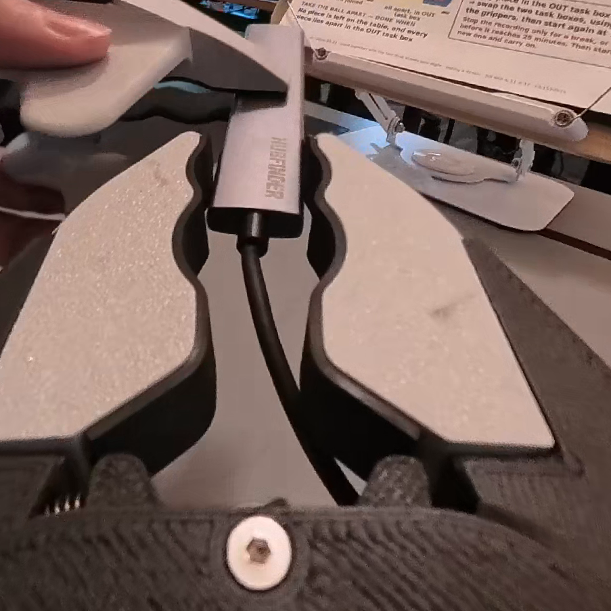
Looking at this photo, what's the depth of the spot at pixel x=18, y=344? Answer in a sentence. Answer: It's roughly 0.075m from the lens.
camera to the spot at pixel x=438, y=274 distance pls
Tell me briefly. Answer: 0.090m, roughly.
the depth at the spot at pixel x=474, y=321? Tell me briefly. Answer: Estimated at 0.084m.
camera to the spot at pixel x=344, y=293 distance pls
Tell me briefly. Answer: Around 0.085m.
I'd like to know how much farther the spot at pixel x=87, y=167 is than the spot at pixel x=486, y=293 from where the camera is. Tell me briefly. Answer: Close to 0.073m.
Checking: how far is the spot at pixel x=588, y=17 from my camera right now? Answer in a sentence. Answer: That's 0.368m.
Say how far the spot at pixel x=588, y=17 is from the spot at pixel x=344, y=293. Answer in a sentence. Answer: My estimate is 0.400m.
